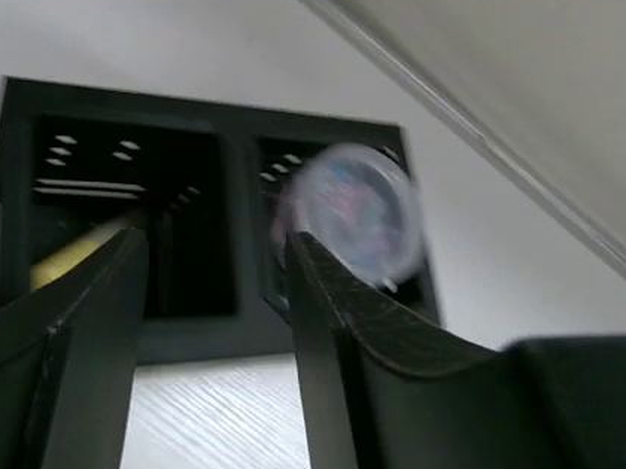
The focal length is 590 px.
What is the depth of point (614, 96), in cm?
45.9
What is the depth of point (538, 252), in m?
0.50
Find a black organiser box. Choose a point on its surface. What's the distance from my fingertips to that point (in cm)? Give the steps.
Where the fingertips would meet: at (213, 241), depth ≈ 14.9 cm
Black organiser box: at (81, 155), depth ≈ 24.7 cm
Forward = object depth - fingertip depth = 24.7 - 14.9 = 9.8 cm
Right of the fingertips ≈ -6.0 cm
Down from the fingertips ≈ -2.6 cm
Total distance = √(forward² + right² + down²) = √(9.8² + (-6.0)² + (-2.6)²) = 11.8 cm
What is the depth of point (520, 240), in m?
0.50
